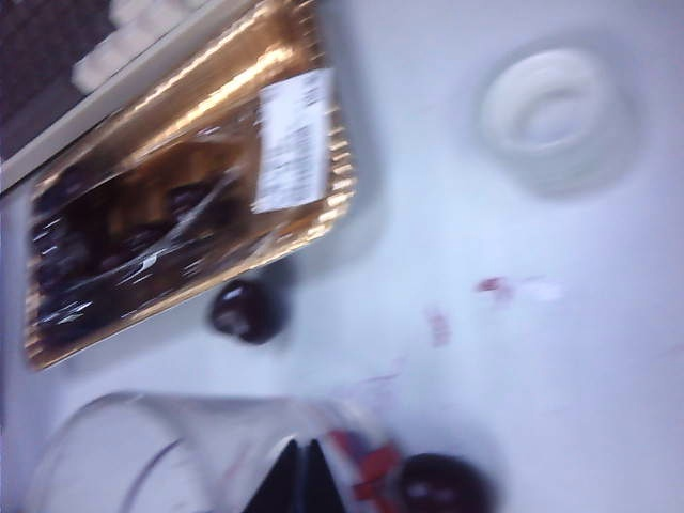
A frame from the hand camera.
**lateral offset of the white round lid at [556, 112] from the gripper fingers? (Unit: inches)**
About 3.1 inches to the right.

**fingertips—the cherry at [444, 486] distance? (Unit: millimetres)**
Approximately 67 millimetres.

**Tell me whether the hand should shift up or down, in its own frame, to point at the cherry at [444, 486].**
It's down in the gripper's frame.

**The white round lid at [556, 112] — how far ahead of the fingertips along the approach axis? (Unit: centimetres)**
10.9 centimetres forward.

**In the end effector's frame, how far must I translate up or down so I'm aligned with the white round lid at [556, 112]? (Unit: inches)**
The gripper should go 1.4 inches up.

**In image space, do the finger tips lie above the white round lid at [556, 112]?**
No.

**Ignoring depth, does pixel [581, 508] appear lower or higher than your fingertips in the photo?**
In the photo, pixel [581, 508] appears lower than the fingertips.

